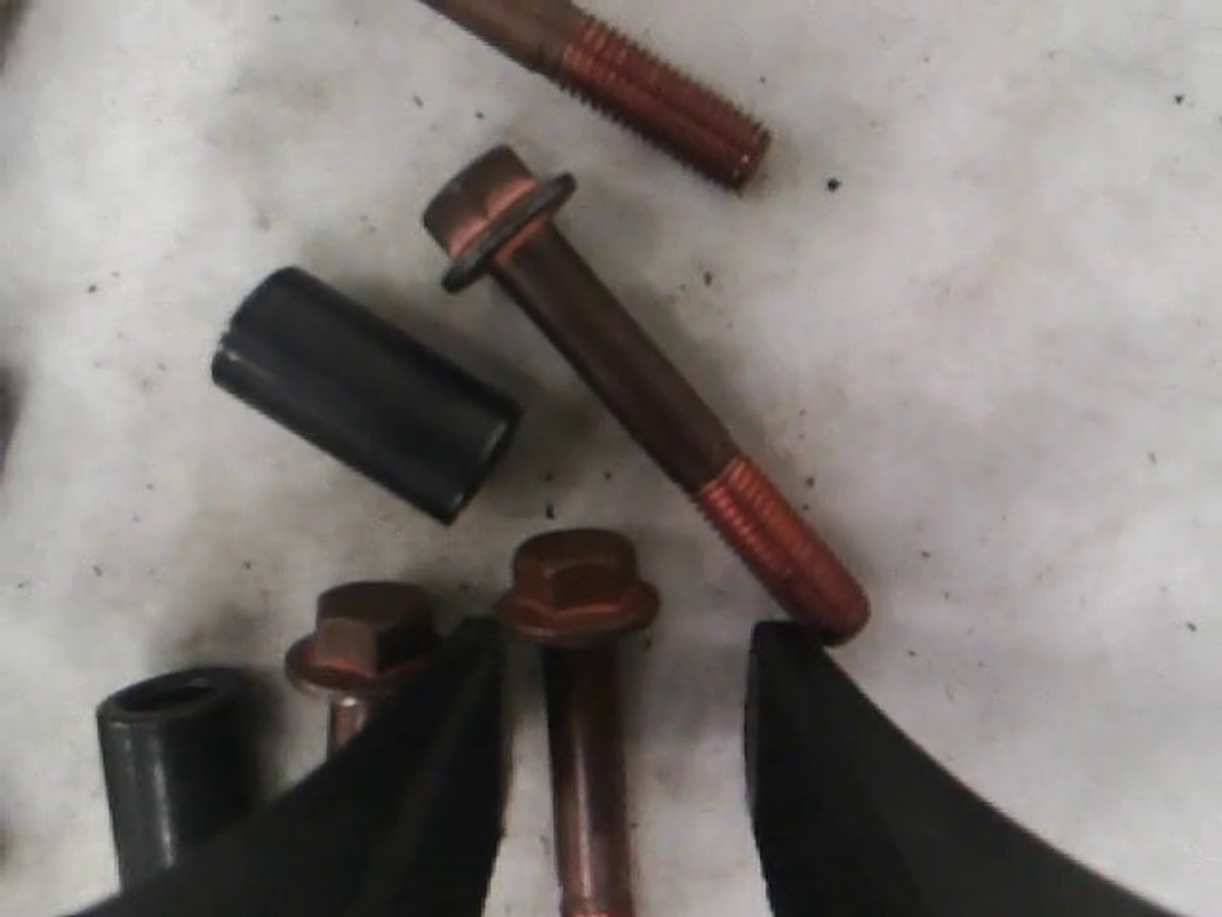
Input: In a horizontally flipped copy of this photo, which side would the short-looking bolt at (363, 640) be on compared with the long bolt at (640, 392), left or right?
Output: right
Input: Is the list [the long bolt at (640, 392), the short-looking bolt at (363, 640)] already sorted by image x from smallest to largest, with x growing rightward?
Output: no
